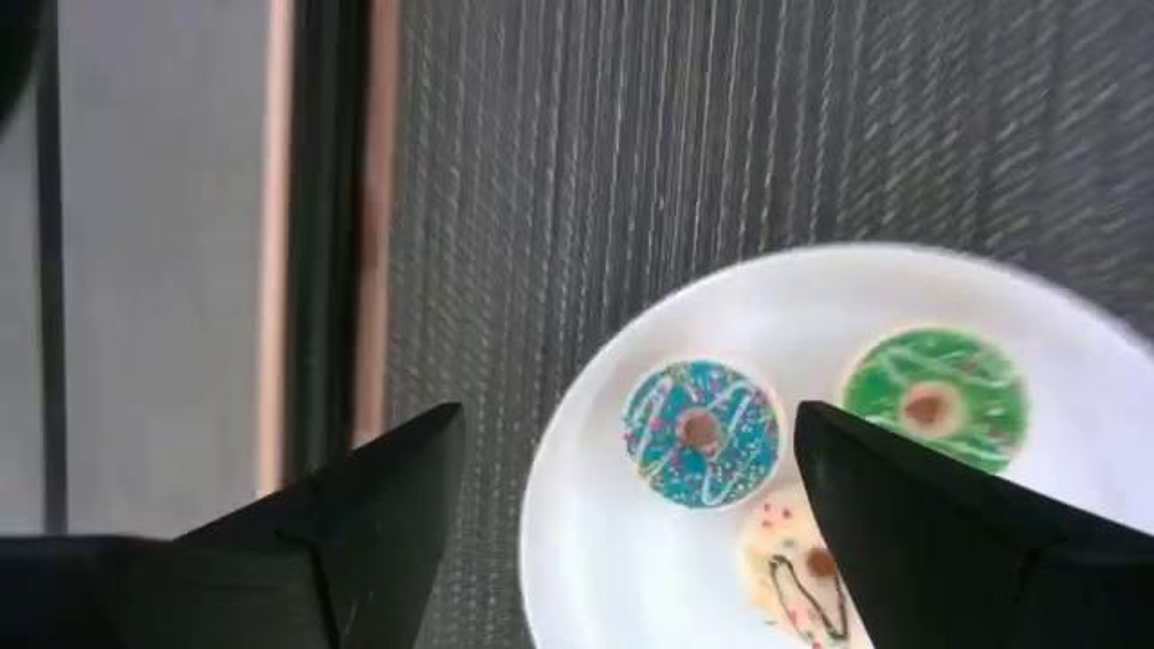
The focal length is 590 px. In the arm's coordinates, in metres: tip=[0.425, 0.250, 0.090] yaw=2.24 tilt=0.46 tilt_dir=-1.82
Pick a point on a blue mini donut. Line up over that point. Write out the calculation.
Blue mini donut: pixel (707, 476)
Going straight down, the gripper lands at: (677, 400)
Offset right in the picture ~ 0.008 m
Offset up in the picture ~ -0.022 m
Picture right, in the arm's axes = (cos(yaw), sin(yaw)) = (cos(2.24), sin(2.24)) = (-0.620, 0.784)
Picture up, in the arm's axes = (-sin(yaw), cos(yaw)) = (-0.784, -0.620)
Move = offset right * picture right + offset up * picture up = 0.008 * (-0.620, 0.784) + (-0.022) * (-0.784, -0.620) = (0.012, 0.020) m
Target = tip + move = (0.425, 0.250) + (0.012, 0.020) = (0.437, 0.270) m
Distance to move = sqrt(0.012**2 + 0.020**2) = 0.023 m
Lined up to begin with (within 0.02 m)? 0.023 >= 0.02, so no
